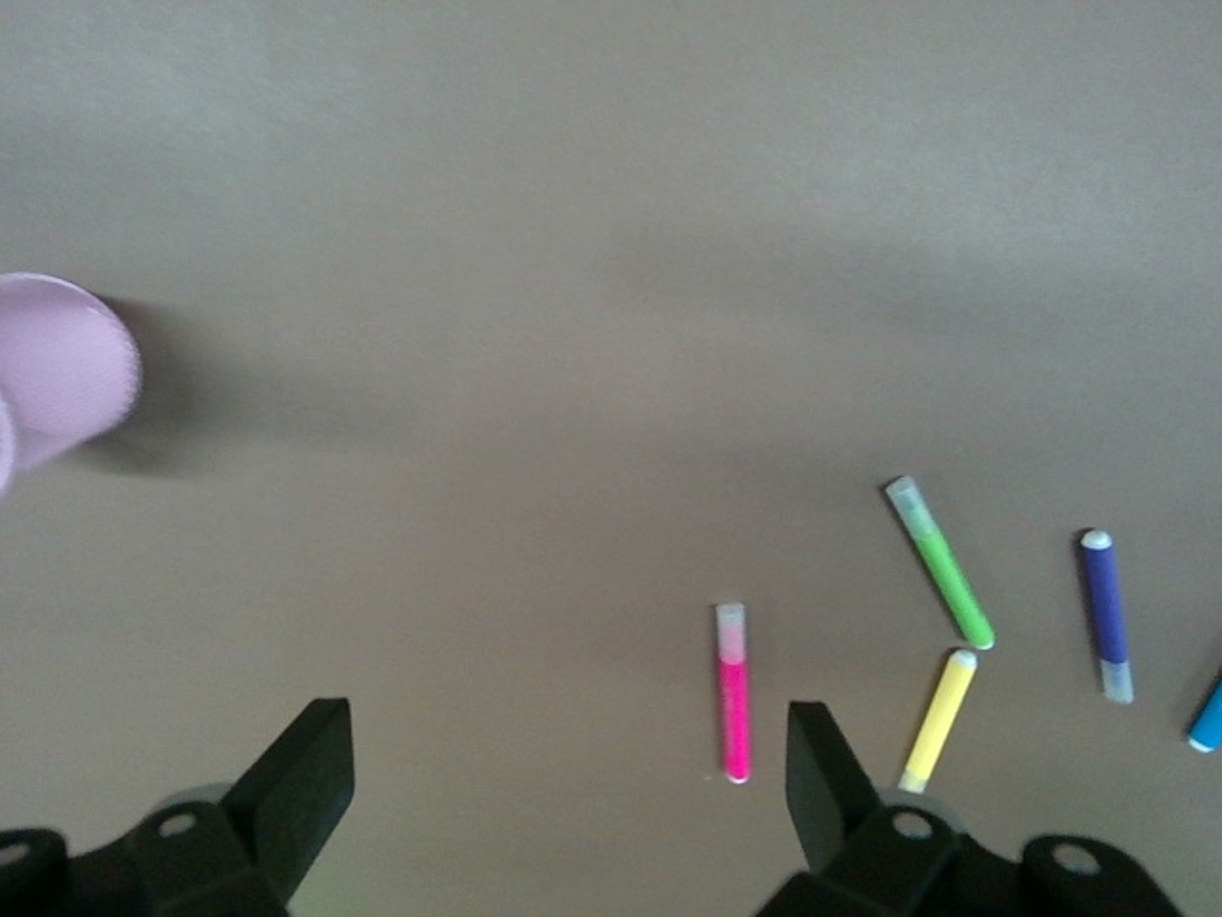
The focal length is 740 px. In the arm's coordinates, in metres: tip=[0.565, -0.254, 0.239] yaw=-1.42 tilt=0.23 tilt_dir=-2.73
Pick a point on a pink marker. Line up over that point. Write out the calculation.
Pink marker: pixel (734, 692)
Going straight down, the gripper lands at: (569, 444)
Error right in the picture ≈ 0.095 m
Error up in the picture ≈ -0.161 m
Picture right, in the arm's axes = (cos(yaw), sin(yaw)) = (cos(-1.42), sin(-1.42)) = (0.150, -0.989)
Picture up, in the arm's axes = (-sin(yaw), cos(yaw)) = (0.989, 0.150)
Move = error right × picture right + error up × picture up = 0.095 × (0.150, -0.989) + (-0.161) × (0.989, 0.150) = (-0.145, -0.118) m
Target = tip + move = (0.565, -0.254) + (-0.145, -0.118) = (0.420, -0.372) m
Distance to move = √((-0.145)² + (-0.118)²) = 0.187 m
Already lined up (within 0.02 m)? 0.187 ≥ 0.02, so no
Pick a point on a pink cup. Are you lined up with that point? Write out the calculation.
Pink cup: pixel (67, 367)
Going straight down, the gripper lands at: (569, 444)
Error right in the picture ≈ -0.215 m
Error up in the picture ≈ 0.057 m
Picture right, in the arm's axes = (cos(yaw), sin(yaw)) = (cos(-1.42), sin(-1.42)) = (0.150, -0.989)
Picture up, in the arm's axes = (-sin(yaw), cos(yaw)) = (0.989, 0.150)
Move = error right × picture right + error up × picture up = -0.215 × (0.150, -0.989) + 0.057 × (0.989, 0.150) = (0.024, 0.221) m
Target = tip + move = (0.565, -0.254) + (0.024, 0.221) = (0.589, -0.033) m
Distance to move = √(0.024² + 0.221²) = 0.222 m
Lined up (within 0.02 m)? 0.222 ≥ 0.02, so no
